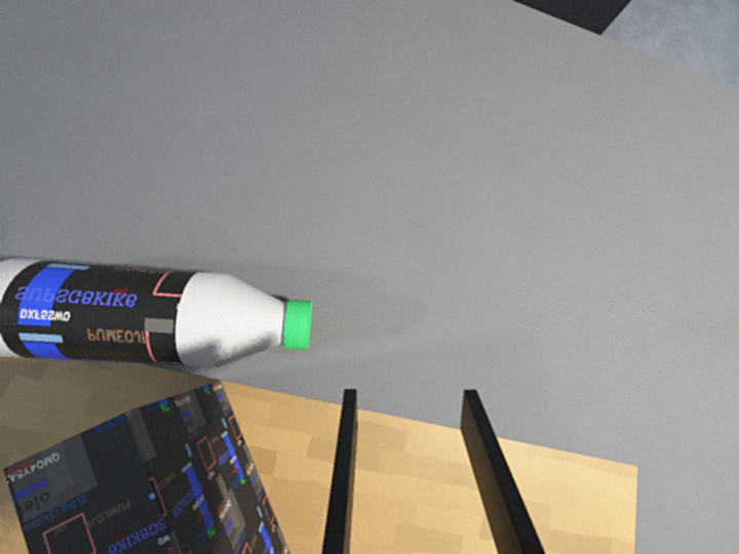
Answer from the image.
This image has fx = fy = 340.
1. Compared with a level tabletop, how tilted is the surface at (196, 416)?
90 deg
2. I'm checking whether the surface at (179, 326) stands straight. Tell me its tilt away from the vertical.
77 deg
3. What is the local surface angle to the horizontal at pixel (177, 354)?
50 deg
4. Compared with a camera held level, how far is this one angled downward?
77 deg
